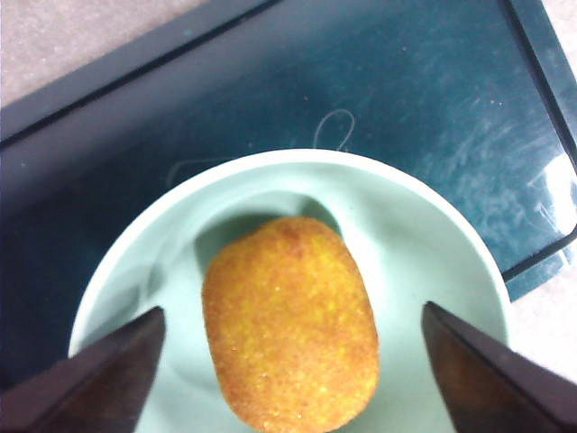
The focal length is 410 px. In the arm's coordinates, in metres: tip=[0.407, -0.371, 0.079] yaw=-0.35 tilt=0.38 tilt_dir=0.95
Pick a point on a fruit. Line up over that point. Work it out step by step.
Fruit: at (290, 323)
Spot straight below the gripper: (298, 315)
Gap right in the picture ≈ -0.002 m
Gap up in the picture ≈ -0.002 m
Picture right, in the arm's axes = (cos(yaw), sin(yaw)) = (cos(-0.35), sin(-0.35)) = (0.939, -0.343)
Picture up, in the arm's axes = (-sin(yaw), cos(yaw)) = (0.343, 0.939)
Move = gap right * picture right + gap up * picture up = -0.002 * (0.939, -0.343) + (-0.002) * (0.343, 0.939) = (-0.003, -0.001) m
Goal = tip + move = (0.407, -0.371) + (-0.003, -0.001) = (0.404, -0.372) m
Distance to move = sqrt((-0.003)^2 + (-0.001)^2) = 0.003 m
Lined up already (within 0.02 m)? 0.003 < 0.02, so yes
